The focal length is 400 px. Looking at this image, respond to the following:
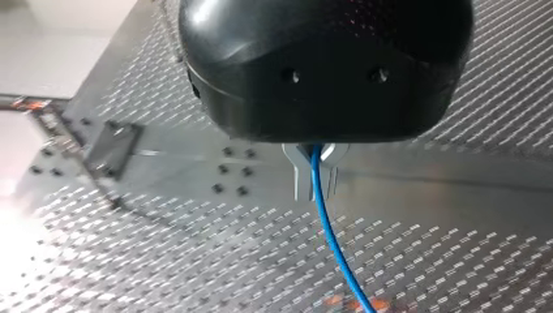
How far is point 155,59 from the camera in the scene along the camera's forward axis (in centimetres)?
64.5

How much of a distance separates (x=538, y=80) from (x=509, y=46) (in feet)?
0.276

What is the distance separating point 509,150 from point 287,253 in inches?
11.90

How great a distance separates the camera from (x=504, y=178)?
0.458m

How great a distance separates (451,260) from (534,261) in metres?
0.081

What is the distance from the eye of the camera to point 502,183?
0.453 m

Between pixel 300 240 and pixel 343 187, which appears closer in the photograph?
pixel 300 240

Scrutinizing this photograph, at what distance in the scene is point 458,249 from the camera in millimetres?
408

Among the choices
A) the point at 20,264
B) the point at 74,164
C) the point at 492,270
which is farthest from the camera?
the point at 74,164

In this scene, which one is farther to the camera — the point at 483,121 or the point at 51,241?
the point at 483,121

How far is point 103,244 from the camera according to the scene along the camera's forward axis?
0.441m

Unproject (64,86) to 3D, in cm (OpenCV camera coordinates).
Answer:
(-36.0, -13.7, 66.2)

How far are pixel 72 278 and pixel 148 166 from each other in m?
0.156

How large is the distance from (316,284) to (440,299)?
0.119m

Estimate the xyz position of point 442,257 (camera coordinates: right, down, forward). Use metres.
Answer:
(0.165, 0.090, 0.405)

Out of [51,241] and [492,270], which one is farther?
[51,241]

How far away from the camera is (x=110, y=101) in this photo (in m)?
0.587

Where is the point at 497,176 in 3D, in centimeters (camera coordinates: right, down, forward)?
(25.0, 0.9, 45.9)

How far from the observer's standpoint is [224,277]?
404 millimetres

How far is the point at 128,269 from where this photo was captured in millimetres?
418

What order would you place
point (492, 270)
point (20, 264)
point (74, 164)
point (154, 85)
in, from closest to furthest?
1. point (492, 270)
2. point (20, 264)
3. point (74, 164)
4. point (154, 85)

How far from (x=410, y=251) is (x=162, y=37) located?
0.534 meters

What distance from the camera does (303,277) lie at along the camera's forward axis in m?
0.402
